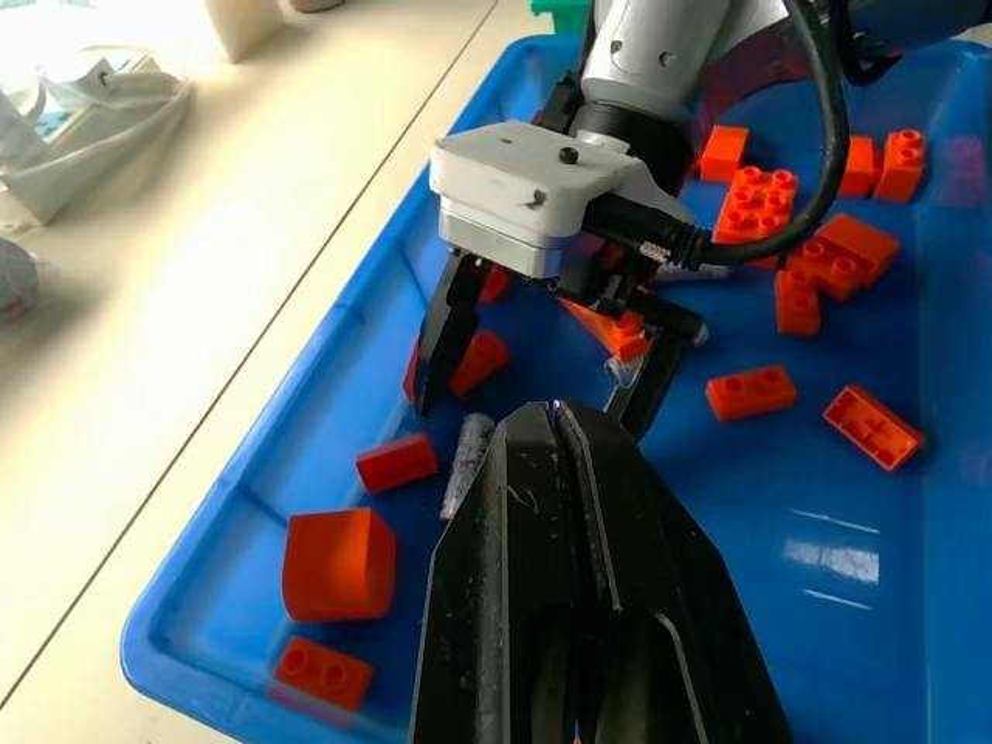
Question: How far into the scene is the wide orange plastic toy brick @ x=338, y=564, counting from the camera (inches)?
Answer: 8 inches, roughly.

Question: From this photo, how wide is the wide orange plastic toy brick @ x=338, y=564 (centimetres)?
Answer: 4 centimetres or so.

